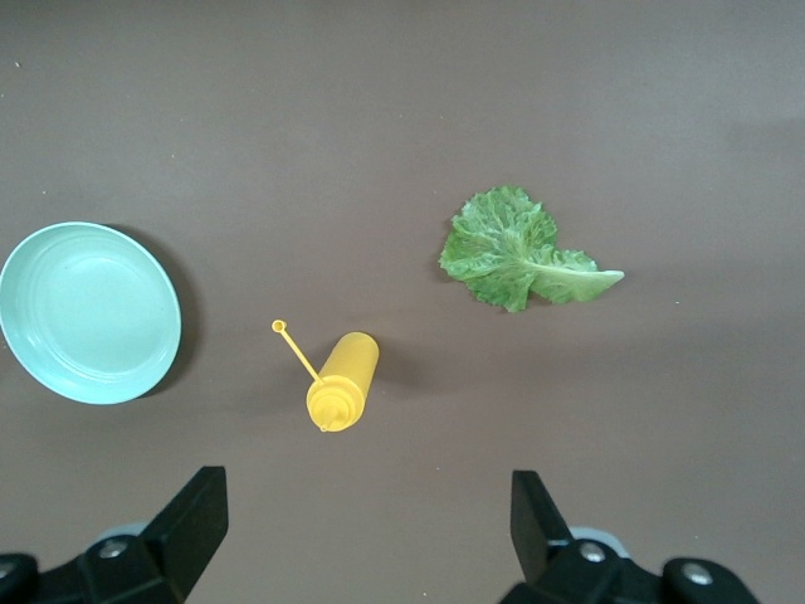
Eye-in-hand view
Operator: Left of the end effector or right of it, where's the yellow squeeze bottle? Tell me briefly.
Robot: Should be left.
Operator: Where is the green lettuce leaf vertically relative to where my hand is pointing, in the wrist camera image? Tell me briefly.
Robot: You need 7 cm up.
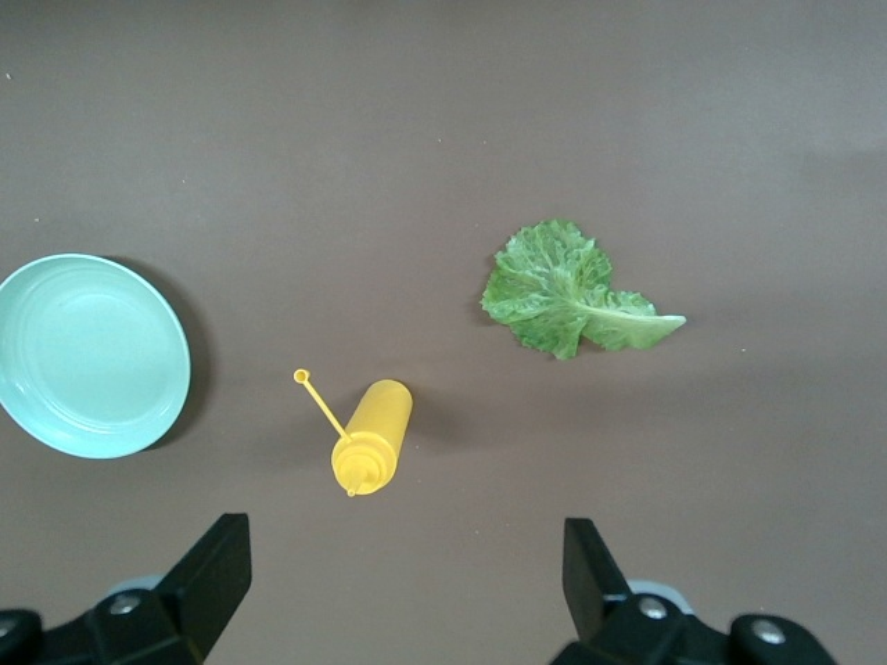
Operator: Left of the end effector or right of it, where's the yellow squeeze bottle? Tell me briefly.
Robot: Should be left.
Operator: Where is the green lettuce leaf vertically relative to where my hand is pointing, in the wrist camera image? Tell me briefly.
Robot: You need 6 cm up.
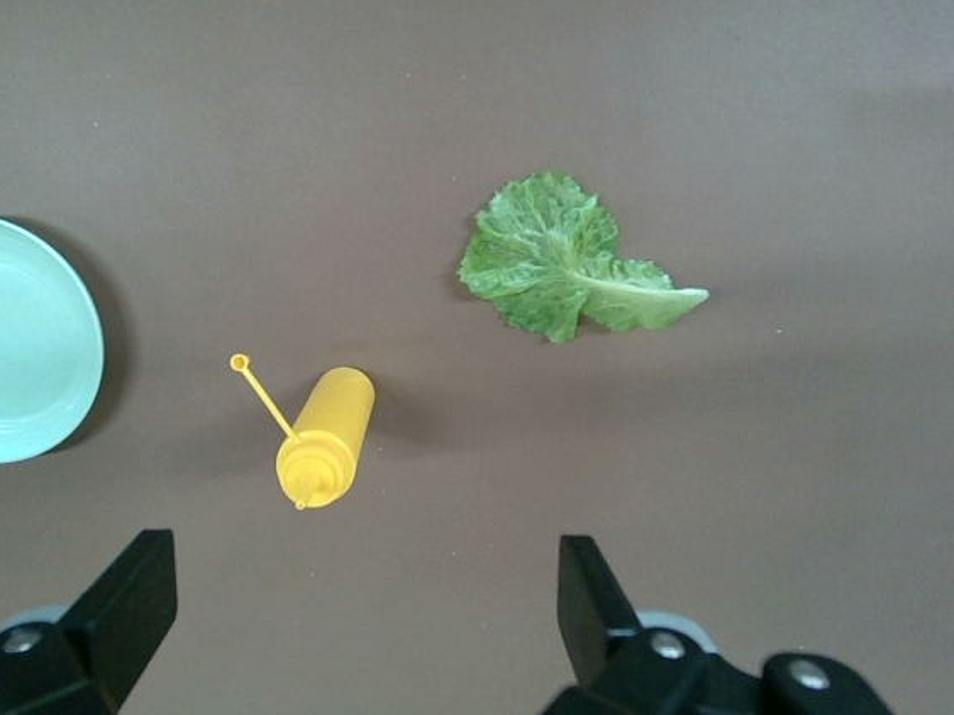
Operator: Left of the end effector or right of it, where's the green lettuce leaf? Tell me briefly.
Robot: Should be right.
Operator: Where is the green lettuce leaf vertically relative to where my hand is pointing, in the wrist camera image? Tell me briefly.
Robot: You need 6 cm up.
